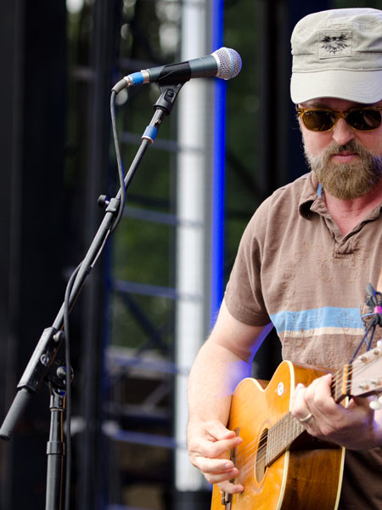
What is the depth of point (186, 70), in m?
4.789
